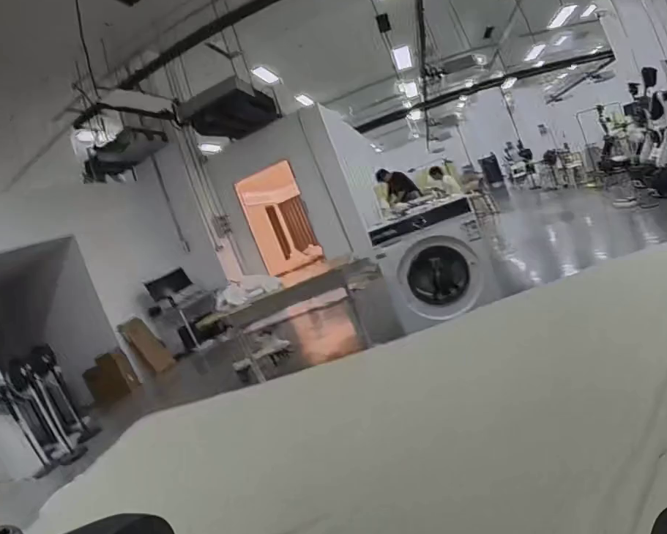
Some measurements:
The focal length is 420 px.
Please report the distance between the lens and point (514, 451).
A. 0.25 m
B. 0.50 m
B. 0.50 m
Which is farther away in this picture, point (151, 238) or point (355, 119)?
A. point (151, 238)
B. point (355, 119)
B. point (355, 119)
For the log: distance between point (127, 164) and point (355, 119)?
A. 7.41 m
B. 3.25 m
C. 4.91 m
C. 4.91 m
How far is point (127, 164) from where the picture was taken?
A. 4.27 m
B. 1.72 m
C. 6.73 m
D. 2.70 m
C. 6.73 m
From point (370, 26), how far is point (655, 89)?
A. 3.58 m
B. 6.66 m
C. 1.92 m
B. 6.66 m
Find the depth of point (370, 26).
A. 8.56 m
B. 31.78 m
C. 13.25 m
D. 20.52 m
A. 8.56 m
